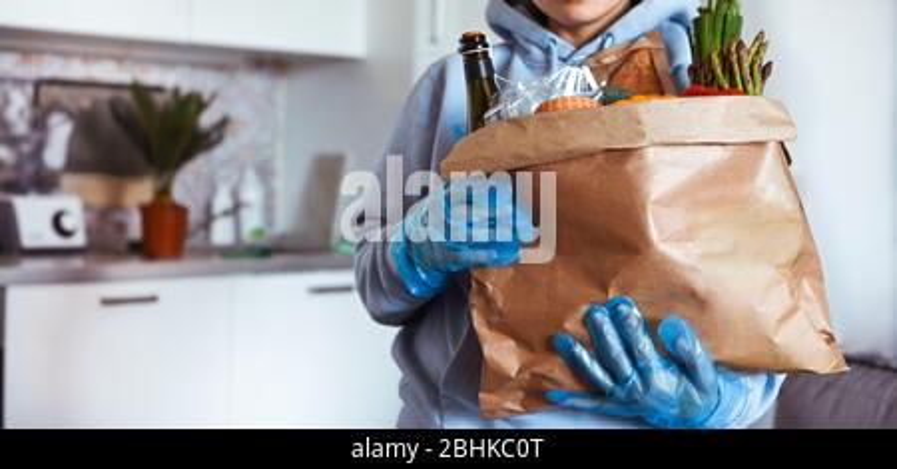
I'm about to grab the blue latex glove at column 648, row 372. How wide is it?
0.4 ft

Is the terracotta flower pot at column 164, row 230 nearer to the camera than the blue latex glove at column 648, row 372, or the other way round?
the blue latex glove

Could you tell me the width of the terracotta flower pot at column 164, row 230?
0.4 ft

